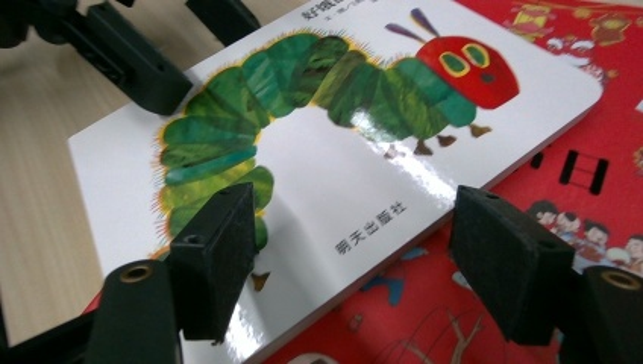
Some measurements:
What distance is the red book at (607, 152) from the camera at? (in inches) Approx. 4.4 inches
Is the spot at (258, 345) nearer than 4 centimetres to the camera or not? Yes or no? No
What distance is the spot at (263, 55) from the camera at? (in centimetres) Approx. 15.4 centimetres
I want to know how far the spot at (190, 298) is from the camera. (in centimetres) Approx. 6.3 centimetres
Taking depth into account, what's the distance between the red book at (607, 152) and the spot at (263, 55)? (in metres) Approx. 0.141 metres
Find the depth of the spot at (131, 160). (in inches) Approx. 5.2 inches
